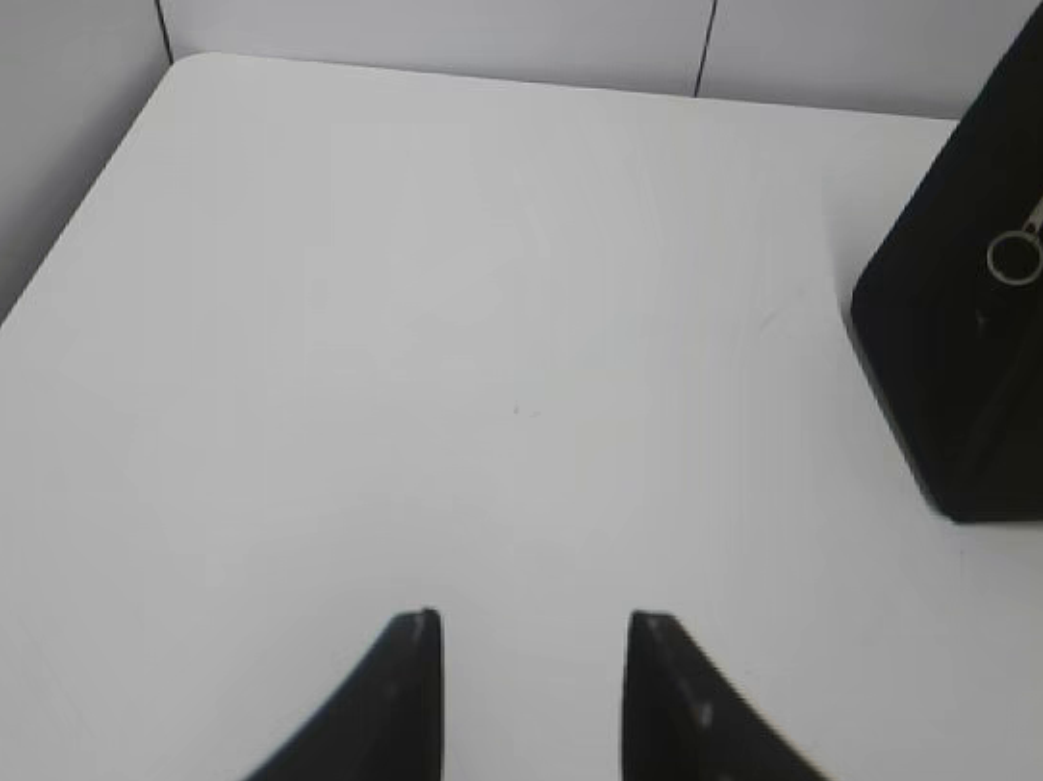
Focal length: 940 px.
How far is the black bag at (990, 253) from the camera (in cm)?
41.5
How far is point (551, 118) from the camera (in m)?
0.66
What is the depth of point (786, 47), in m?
0.67
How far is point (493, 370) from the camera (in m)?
0.49
